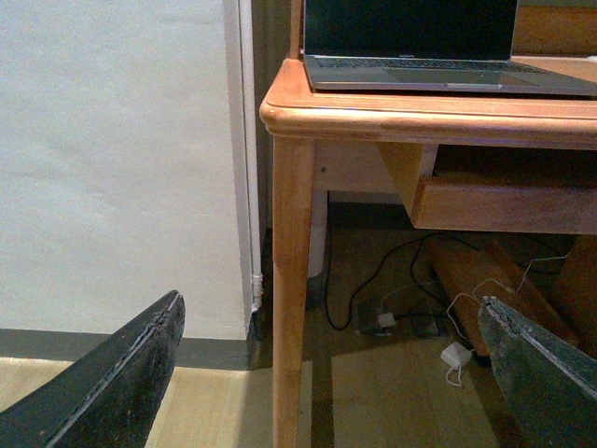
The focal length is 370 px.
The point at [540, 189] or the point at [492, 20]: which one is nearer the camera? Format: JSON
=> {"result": "point at [540, 189]"}
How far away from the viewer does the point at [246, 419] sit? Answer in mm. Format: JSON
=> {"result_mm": 835}
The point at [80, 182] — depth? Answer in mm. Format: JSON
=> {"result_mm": 690}
